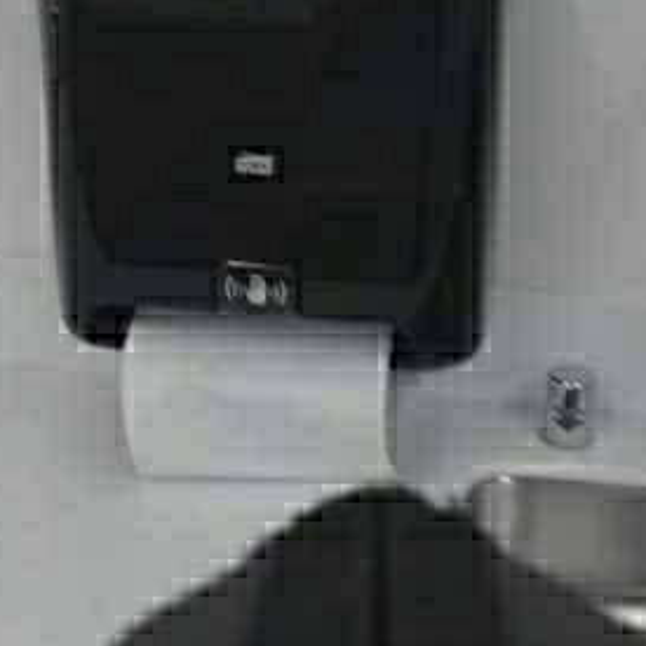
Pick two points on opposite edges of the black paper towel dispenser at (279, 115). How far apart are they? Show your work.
Real size ≈ 29.1 cm
Edge pixels: (52, 115), (492, 115)
Apparent size = 492 − 52 = 440 px
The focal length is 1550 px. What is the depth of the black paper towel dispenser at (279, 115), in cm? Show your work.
Distance = focal length × real size ÷ apparent size = 1550 × 29.1 ÷ 440 = 102.5 cm
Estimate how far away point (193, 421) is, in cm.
108.9
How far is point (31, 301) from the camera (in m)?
1.275
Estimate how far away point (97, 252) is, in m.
1.062
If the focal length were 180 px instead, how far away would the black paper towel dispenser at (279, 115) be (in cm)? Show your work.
Distance = focal length × real size ÷ apparent size = 180 × 29.1 ÷ 440 = 11.9 cm
